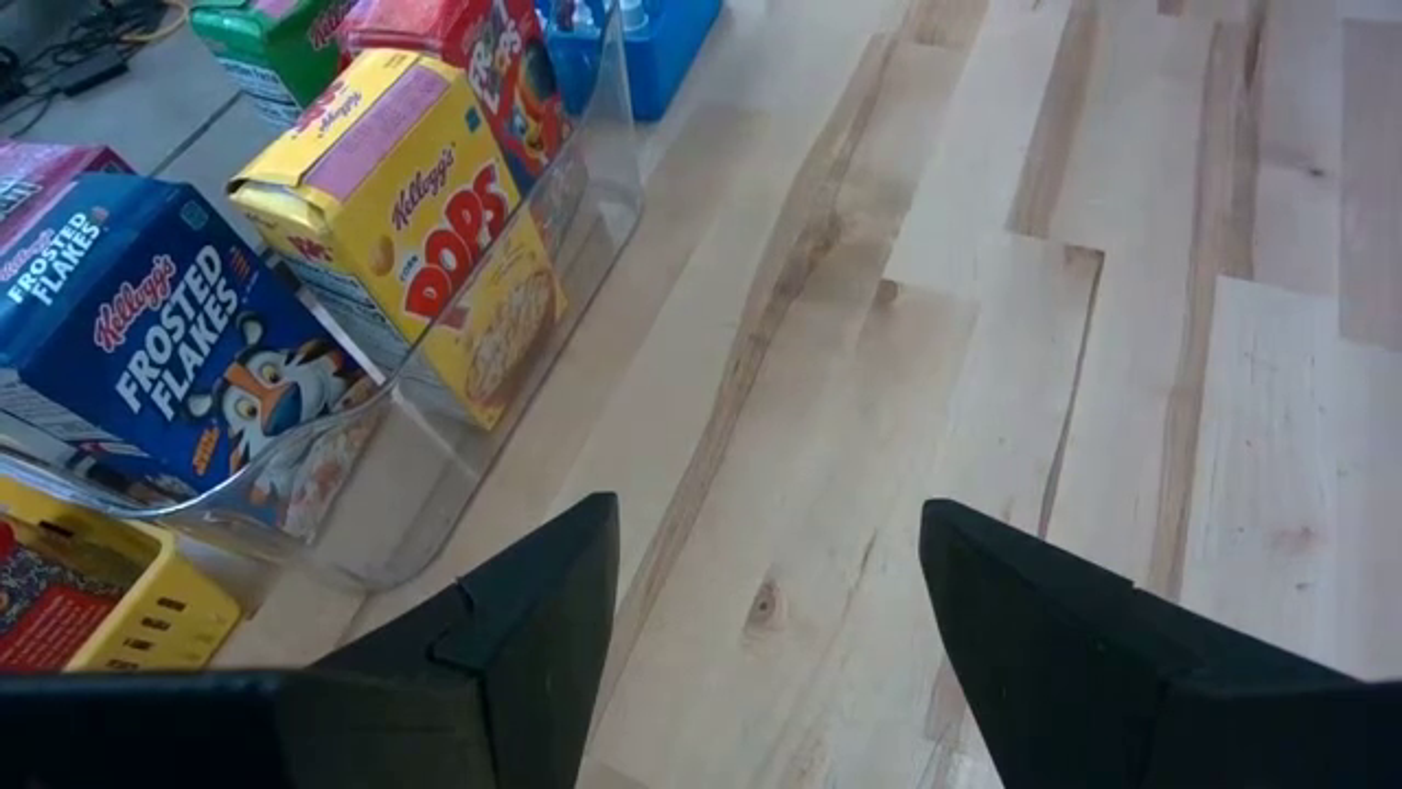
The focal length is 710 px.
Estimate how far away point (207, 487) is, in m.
0.231
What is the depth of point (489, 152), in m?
0.245
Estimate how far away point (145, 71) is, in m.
0.490
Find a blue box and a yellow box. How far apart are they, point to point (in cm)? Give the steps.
Blue box: at (171, 360), depth ≈ 21.3 cm
Yellow box: at (377, 196), depth ≈ 20.7 cm
Gap in the image plane ≈ 8.1 cm
Depth gap = 21.3 − 20.7 = 0.6 cm
Distance = √(gap in the image plane² + depth gap²) = √(8.1² + 0.6²) = 8.1 cm
